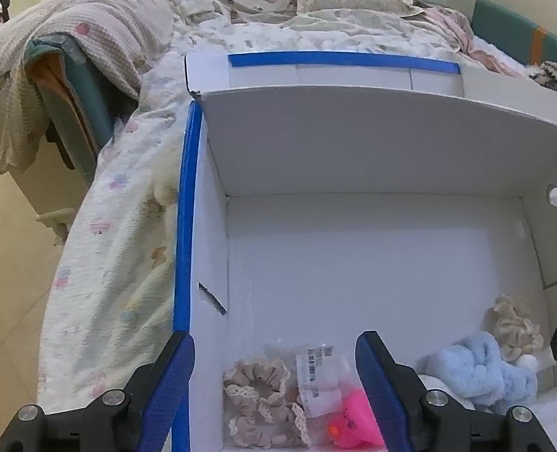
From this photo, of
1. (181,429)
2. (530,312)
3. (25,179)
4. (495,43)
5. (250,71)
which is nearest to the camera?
(181,429)

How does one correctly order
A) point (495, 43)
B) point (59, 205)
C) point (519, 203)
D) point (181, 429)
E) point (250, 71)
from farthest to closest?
point (495, 43) > point (59, 205) > point (250, 71) > point (519, 203) > point (181, 429)

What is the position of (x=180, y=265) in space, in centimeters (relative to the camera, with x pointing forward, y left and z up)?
(14.0, 4.5, -1.8)

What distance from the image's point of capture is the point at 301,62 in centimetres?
38.4

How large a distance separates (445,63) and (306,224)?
0.352m

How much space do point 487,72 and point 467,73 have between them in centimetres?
4.8

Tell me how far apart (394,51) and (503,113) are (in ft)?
2.065

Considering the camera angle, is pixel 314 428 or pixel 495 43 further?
pixel 495 43

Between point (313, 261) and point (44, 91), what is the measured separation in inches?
18.03

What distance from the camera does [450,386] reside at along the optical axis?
0.173 metres

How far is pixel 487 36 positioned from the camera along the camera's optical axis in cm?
102.0

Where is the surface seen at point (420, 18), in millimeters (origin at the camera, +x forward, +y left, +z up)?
(832, -487, 730)

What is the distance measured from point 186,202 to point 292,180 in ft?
0.430

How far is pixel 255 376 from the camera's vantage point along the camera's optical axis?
210 mm

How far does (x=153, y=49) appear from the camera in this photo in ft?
1.812

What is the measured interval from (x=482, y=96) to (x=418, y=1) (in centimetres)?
97.9

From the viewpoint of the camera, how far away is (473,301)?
239 mm

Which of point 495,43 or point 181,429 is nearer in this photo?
point 181,429

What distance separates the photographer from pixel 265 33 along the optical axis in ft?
2.503

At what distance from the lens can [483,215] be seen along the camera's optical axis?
277 millimetres

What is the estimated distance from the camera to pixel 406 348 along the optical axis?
0.224 m

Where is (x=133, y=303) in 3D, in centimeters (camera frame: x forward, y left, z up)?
(26.3, 13.5, -7.0)

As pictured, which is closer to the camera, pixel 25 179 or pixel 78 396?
pixel 78 396
